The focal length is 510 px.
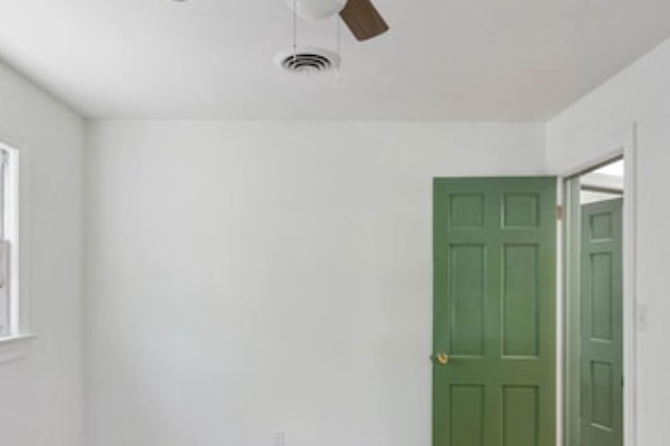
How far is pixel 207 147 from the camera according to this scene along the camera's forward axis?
3.45 metres

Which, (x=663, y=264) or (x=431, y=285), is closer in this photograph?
(x=663, y=264)

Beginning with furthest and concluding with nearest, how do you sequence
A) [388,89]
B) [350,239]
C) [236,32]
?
[350,239] → [388,89] → [236,32]

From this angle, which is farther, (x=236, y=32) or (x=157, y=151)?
(x=157, y=151)

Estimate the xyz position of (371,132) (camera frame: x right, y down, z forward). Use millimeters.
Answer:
(236, -582, 3493)

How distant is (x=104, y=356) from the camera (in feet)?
10.8

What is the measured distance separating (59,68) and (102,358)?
181cm

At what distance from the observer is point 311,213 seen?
11.3ft

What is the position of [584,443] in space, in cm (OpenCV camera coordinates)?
(210, 188, 423)

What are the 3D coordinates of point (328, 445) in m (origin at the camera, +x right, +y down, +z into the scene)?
(-0.05, 1.49, 3.27)

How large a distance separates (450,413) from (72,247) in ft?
8.70

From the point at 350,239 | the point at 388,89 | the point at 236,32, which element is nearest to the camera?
the point at 236,32

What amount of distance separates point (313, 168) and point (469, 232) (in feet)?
3.62

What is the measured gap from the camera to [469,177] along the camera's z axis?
339cm

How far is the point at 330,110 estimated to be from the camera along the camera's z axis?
3.27 meters

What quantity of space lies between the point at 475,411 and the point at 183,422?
75.1 inches

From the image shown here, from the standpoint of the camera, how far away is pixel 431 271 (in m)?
3.40

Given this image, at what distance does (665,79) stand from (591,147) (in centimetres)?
59

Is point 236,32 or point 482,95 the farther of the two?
point 482,95

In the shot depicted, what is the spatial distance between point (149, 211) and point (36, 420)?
4.68 feet

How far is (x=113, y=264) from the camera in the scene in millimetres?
3353

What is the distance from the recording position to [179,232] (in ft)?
11.1

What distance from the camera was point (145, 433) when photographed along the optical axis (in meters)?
3.23
